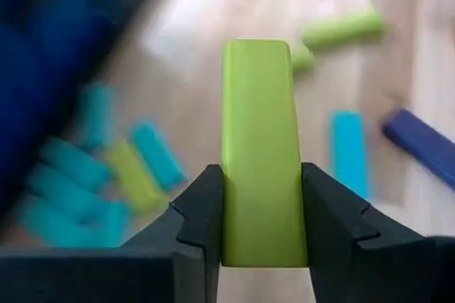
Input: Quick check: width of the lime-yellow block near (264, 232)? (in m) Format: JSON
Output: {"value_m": 0.023}
